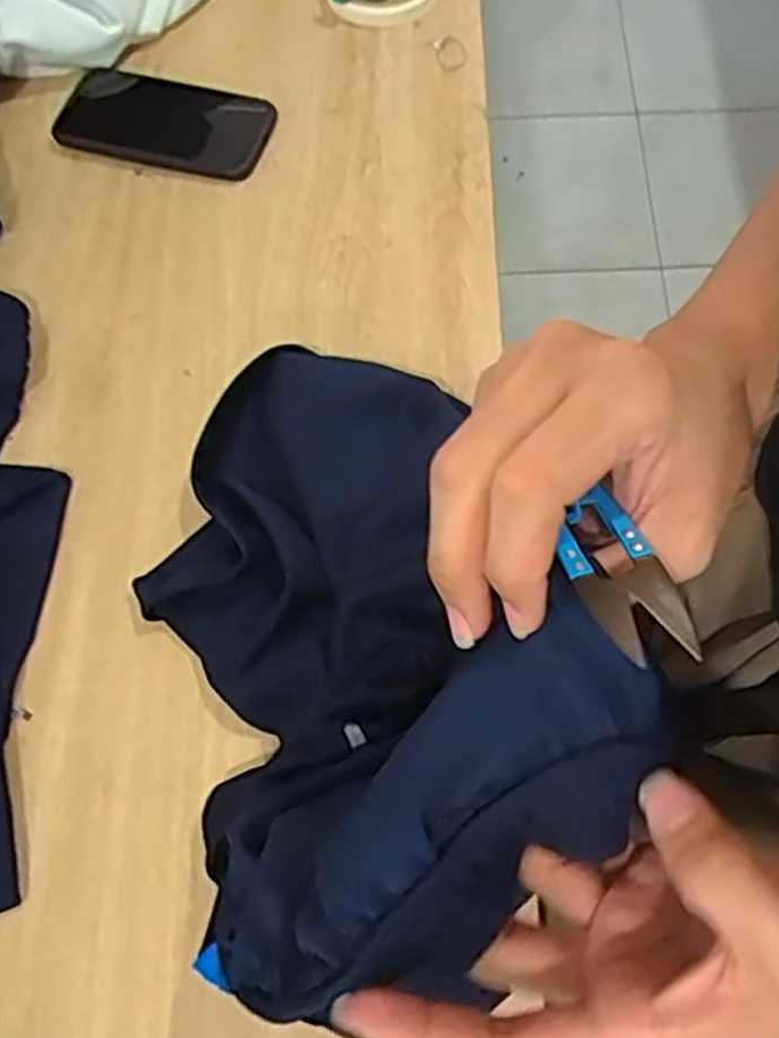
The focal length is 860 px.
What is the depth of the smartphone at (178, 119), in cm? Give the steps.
Edges: (64, 104), (267, 144)
Physical span across the view ≈ 15.3 cm
Span in the image = √((267 - 64)² + (144 - 104)²) = 207 px
Depth = focal length · physical span / span in the image = 860 · 15.3 / 207 = 63.6 cm
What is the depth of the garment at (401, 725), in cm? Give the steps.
Edges: (296, 345), (296, 1022)
Physical span across the view ≈ 32.1 cm
Span in the image = 1022 - 345 = 677 px
Depth = focal length · physical span / span in the image = 860 · 32.1 / 677 = 40.8 cm
